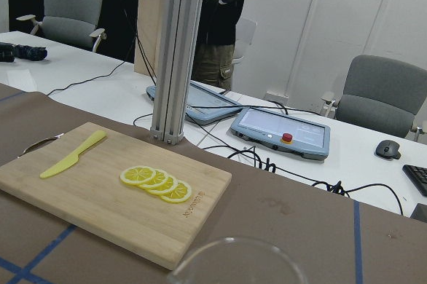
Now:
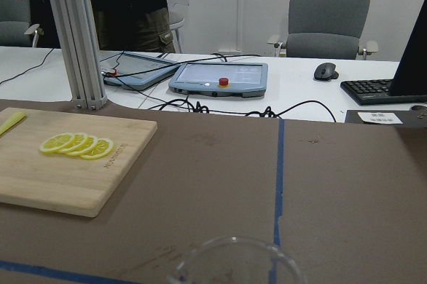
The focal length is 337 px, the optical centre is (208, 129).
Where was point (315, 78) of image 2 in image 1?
[377, 153]
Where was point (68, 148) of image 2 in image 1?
[149, 184]
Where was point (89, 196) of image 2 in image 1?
[170, 246]
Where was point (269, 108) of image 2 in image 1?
[339, 183]
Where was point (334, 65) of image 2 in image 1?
[398, 145]
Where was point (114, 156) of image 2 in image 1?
[192, 204]
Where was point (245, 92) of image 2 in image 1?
[306, 153]
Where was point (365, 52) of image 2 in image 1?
[419, 130]
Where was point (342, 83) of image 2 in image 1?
[405, 166]
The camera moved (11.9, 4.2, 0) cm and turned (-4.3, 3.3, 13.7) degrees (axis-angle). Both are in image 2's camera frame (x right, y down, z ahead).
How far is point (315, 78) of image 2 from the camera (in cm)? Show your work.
Match in image 1: (377, 153)
Lens distortion: small
With the camera's turn undone = (377, 153) rotated by (4.3, -3.3, -13.7) degrees = (352, 90)
Parallax in x = 352 - 315 = 37 px
Pixels from centre = 352 - 208 = 144 px
Depth = (focal length · move right - pixels from centre · move ahead) / parallax = (337 · 11.9 - 144 · 0) / 37 = (4010.3 - 0) / 37 = 4010.3 / 37 = 108.4 cm
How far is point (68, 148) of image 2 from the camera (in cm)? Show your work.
Match in image 1: (149, 184)
Lens distortion: small
With the camera's turn undone = (149, 184) rotated by (4.3, -3.3, -13.7) degrees = (141, 174)
Parallax in x = 141 - 68 = 73 px
Pixels from centre = 141 - 208 = -67 px
Depth = (focal length · move right - pixels from centre · move ahead) / parallax = (337 · 11.9 - (-67) · 0) / 73 = (4010.3 - 0) / 73 = 4010.3 / 73 = 54.9 cm
